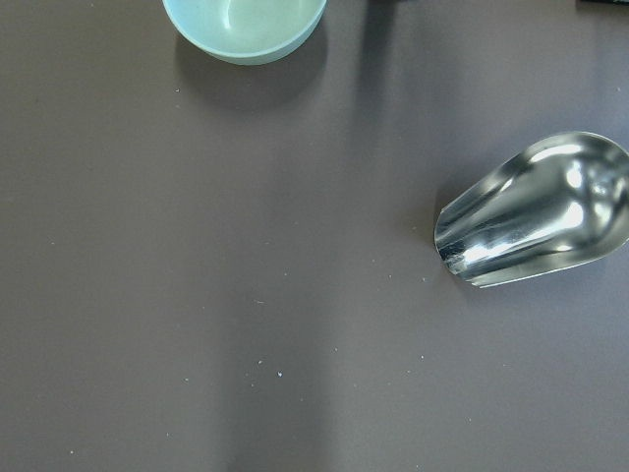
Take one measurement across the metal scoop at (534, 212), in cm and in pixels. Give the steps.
Real span ≈ 9.5 cm
Edges: (520, 154), (550, 271)
Span in the image = √((550 - 520)² + (271 - 154)²) = 121 px
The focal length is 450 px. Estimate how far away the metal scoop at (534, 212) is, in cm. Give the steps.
Depth = focal length × real span / span in the image = 450 × 9.5 / 121 = 35.3 cm
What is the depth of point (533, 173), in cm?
35.1
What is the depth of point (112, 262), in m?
0.398
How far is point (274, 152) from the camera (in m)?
0.394
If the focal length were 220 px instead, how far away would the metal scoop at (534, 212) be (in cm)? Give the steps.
Depth = focal length × real span / span in the image = 220 × 9.5 / 121 = 17.3 cm
